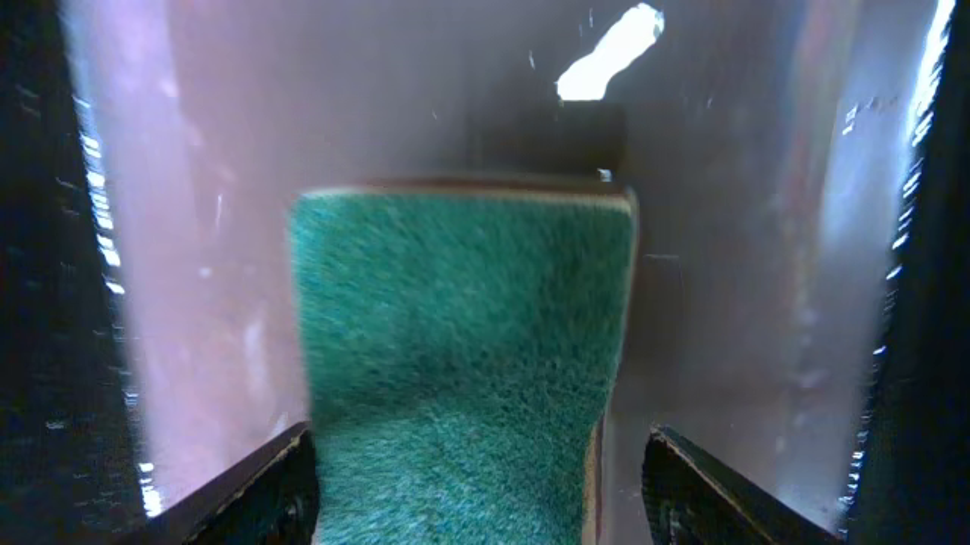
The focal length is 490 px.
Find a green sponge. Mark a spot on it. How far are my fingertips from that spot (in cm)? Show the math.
Where the fingertips would meet: pixel (479, 451), depth ≈ 9.5 cm
Green sponge: pixel (463, 285), depth ≈ 7.8 cm
Forward = object depth - fingertip depth = 7.8 - 9.5 = -1.7 cm
Right of the fingertips ≈ -0.3 cm
Down from the fingertips ≈ -3.3 cm
Straight-line distance = sqrt(forward^2 + right^2 + down^2) = sqrt((-1.7)^2 + (-0.3)^2 + (-3.3)^2) = 3.7 cm
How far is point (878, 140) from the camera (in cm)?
9.1
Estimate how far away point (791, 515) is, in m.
0.061
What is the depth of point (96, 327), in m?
0.115
